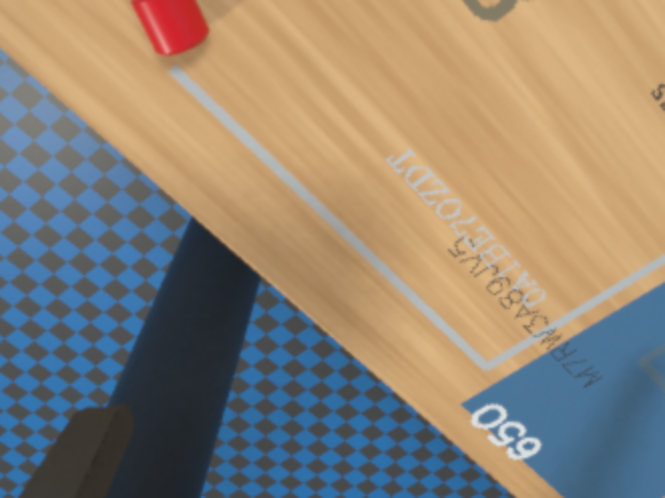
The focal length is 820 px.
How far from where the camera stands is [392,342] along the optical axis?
0.194 meters

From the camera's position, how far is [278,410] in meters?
1.183

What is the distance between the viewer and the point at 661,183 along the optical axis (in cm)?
16.3

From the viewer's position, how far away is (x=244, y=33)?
153 millimetres

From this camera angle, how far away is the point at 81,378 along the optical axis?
3.858ft
